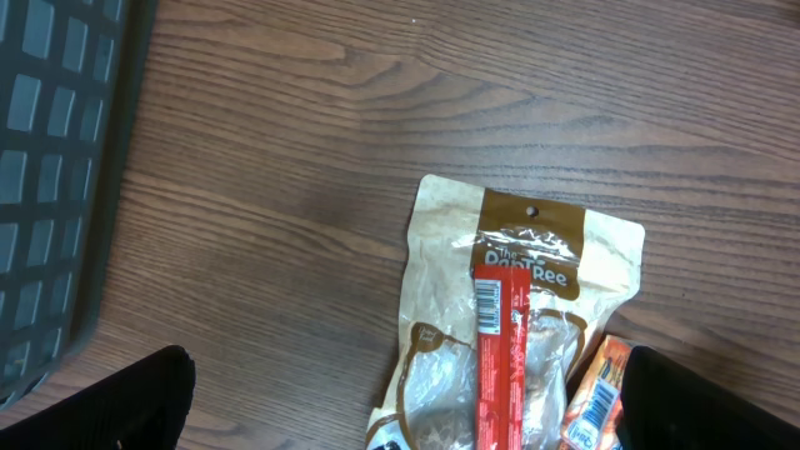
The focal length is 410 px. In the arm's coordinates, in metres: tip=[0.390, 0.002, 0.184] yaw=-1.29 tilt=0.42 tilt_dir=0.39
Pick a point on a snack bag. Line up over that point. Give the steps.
Snack bag: pixel (476, 225)
Going straight down, the gripper lands at: (411, 265)
Error right in the image ~ 0.042 m
Error up in the image ~ 0.027 m
Image right, in the arm's axes = (cos(yaw), sin(yaw)) = (cos(-1.29), sin(-1.29)) = (0.277, -0.961)
Image up, in the arm's axes = (-sin(yaw), cos(yaw)) = (0.961, 0.277)
Move = error right * image right + error up * image up = 0.042 * (0.277, -0.961) + 0.027 * (0.961, 0.277) = (0.038, -0.033) m
Goal = tip + move = (0.390, 0.002) + (0.038, -0.033) = (0.428, -0.031) m
Distance to move = sqrt(0.038**2 + (-0.033)**2) = 0.050 m
Lined up before the move (within 0.02 m)? 0.050 >= 0.02, so no
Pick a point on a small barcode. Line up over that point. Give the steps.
Small barcode: pixel (488, 286)
Going straight down, the gripper lands at: (411, 265)
Error right in the image ~ 0.047 m
Error up in the image ~ -0.009 m
Image right, in the arm's axes = (cos(yaw), sin(yaw)) = (cos(-1.29), sin(-1.29)) = (0.277, -0.961)
Image up, in the arm's axes = (-sin(yaw), cos(yaw)) = (0.961, 0.277)
Move = error right * image right + error up * image up = 0.047 * (0.277, -0.961) + (-0.009) * (0.961, 0.277) = (0.004, -0.048) m
Goal = tip + move = (0.390, 0.002) + (0.004, -0.048) = (0.394, -0.046) m
Distance to move = sqrt(0.004**2 + (-0.048)**2) = 0.048 m
Lined up before the move (within 0.02 m)? 0.048 >= 0.02, so no
